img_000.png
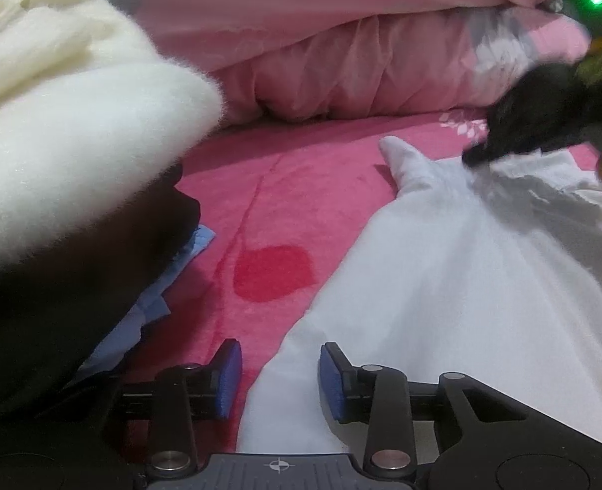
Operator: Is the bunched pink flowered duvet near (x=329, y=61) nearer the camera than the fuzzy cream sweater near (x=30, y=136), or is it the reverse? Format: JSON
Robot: {"estimate": "fuzzy cream sweater"}
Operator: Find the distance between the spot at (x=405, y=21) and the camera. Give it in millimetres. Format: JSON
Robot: {"estimate_mm": 362}
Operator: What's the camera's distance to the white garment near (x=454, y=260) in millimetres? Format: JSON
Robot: {"estimate_mm": 202}
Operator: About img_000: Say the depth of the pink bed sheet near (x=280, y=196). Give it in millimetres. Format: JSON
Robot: {"estimate_mm": 280}
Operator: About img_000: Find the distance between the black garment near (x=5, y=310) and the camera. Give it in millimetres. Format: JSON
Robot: {"estimate_mm": 68}
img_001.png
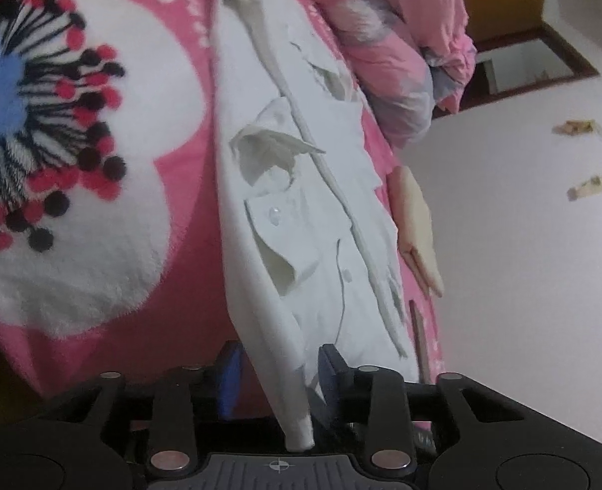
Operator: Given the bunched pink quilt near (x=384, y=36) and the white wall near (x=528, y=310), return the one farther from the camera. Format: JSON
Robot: {"estimate": "white wall"}
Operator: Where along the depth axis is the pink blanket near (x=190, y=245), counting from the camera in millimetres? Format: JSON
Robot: {"estimate_mm": 174}
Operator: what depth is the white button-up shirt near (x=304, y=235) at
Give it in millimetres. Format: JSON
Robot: {"estimate_mm": 252}
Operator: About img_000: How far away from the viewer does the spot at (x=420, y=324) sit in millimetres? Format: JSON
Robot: {"estimate_mm": 164}
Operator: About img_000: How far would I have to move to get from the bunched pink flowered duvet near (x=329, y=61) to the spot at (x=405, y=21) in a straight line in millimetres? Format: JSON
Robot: {"estimate_mm": 111}
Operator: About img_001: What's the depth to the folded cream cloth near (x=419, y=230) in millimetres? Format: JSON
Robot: {"estimate_mm": 786}
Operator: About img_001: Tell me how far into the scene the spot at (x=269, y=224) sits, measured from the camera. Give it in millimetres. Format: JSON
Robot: {"estimate_mm": 221}
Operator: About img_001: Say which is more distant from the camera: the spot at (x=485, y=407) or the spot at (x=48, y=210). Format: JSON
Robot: {"estimate": "spot at (x=48, y=210)"}
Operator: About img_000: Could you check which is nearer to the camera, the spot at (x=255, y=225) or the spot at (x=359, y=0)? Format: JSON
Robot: {"estimate": "spot at (x=255, y=225)"}
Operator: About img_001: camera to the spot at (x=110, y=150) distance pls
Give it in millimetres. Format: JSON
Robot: {"estimate_mm": 135}
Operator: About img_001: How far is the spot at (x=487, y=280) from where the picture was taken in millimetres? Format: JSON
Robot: {"estimate_mm": 1591}
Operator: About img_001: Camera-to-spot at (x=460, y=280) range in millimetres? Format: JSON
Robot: {"estimate_mm": 1660}
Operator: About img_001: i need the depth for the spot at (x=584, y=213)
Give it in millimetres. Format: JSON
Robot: {"estimate_mm": 1465}
